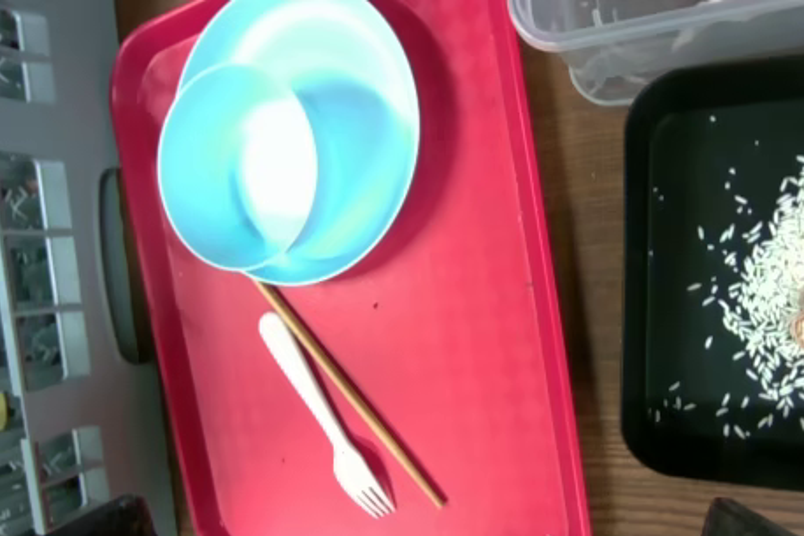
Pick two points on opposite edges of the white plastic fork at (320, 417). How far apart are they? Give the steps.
Real size ~ 15.5 cm
Edges: (262, 318), (379, 516)
Size in the image = sqrt((379 - 262)**2 + (516 - 318)**2) = 230 px
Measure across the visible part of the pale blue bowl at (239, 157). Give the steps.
Real size ~ 12.4 cm
Edges: (237, 65), (237, 269)
Size in the image = 269 - 65 = 204 px
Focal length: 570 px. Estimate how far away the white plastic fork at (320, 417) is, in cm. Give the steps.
Depth = focal length * real size / size in the image = 570 * 15.5 / 230 = 38.4 cm
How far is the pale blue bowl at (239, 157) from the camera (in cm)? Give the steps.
Depth = focal length * real size / size in the image = 570 * 12.4 / 204 = 34.6 cm
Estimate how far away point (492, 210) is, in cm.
32.5
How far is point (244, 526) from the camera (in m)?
0.431
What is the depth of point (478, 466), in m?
0.348
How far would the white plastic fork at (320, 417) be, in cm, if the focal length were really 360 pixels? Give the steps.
Depth = focal length * real size / size in the image = 360 * 15.5 / 230 = 24.3 cm
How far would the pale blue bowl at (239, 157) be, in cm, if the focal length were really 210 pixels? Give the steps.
Depth = focal length * real size / size in the image = 210 * 12.4 / 204 = 12.8 cm
